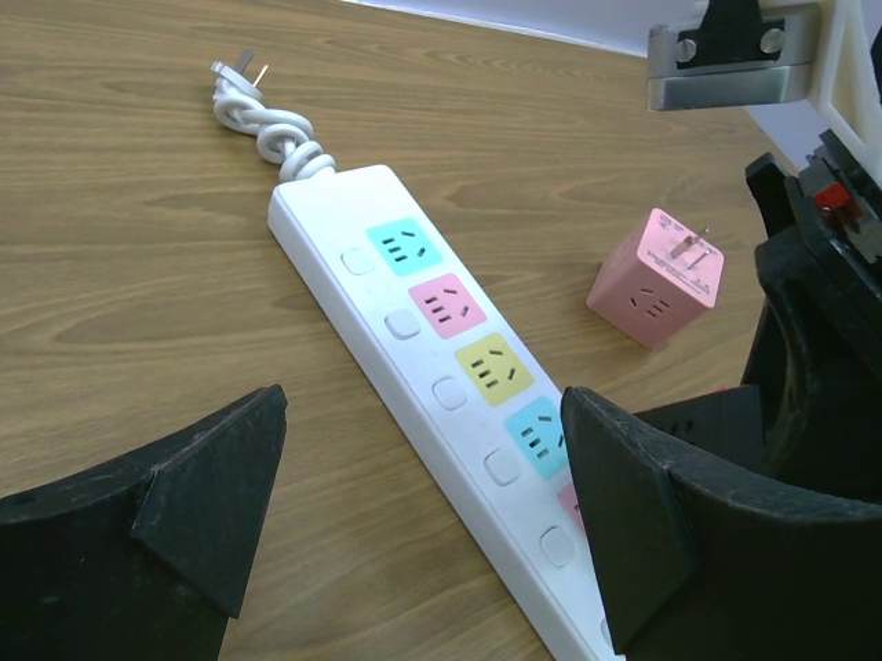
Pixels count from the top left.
- To tow the pink cube adapter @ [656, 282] closer to the centre of the photo, which side of it should the rope be tied to, left or right? Answer in JSON.
- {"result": "left"}
- Which of the power strip or the pink cube adapter leaves more empty space between itself and the top of the image? Answer in JSON.
- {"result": "the power strip"}
- Rotate the picture so its left edge becomes the top. Is the pink cube adapter now above or below the power strip? Answer in JSON.
- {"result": "below"}
- If you scatter-plot the objects' pixel coordinates on matplotlib's default y-up axes without inverting them, which of the pink cube adapter or the power strip is plotted higher? Answer in JSON.
- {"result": "the power strip"}
